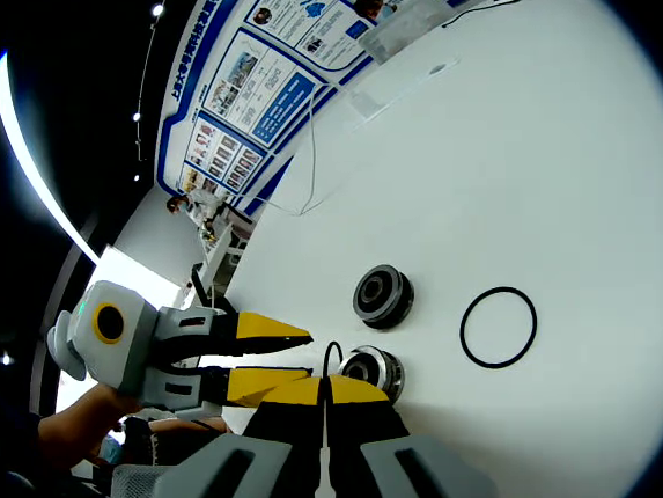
What depth would a depth sensor at the camera report for the surface at <183, 332>? Use a full sentence.
The distance between the lens and the surface at <183, 332> is 5.8 inches.
Work out how far the surface at <241, 279> is from the camera's viewpoint. Use a full sentence.
The surface at <241, 279> lies at roughly 23.4 inches from the camera.
Less than 6.6 inches between the lens and the surface at <336, 290>? Yes or no?
no
